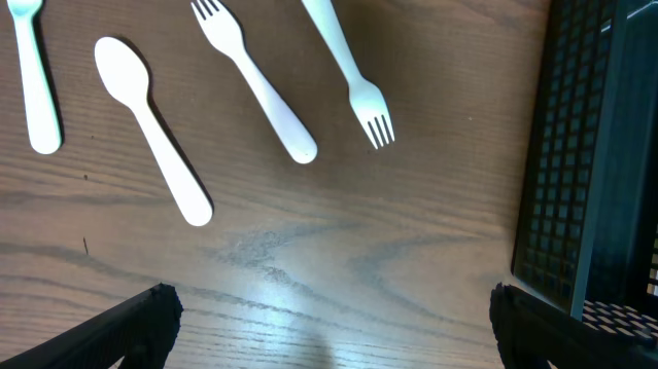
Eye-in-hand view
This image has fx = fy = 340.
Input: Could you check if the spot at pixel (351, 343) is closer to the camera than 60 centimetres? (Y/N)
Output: Y
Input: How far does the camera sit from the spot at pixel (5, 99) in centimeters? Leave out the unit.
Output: 26.3
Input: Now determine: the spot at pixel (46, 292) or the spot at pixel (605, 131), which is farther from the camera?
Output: spot at pixel (46, 292)
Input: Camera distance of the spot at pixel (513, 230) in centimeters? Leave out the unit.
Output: 28.0
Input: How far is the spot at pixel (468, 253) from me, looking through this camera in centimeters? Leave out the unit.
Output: 27.8
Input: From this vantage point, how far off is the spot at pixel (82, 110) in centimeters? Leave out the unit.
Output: 26.5
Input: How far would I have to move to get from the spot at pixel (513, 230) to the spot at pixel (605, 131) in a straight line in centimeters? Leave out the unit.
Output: 11.0
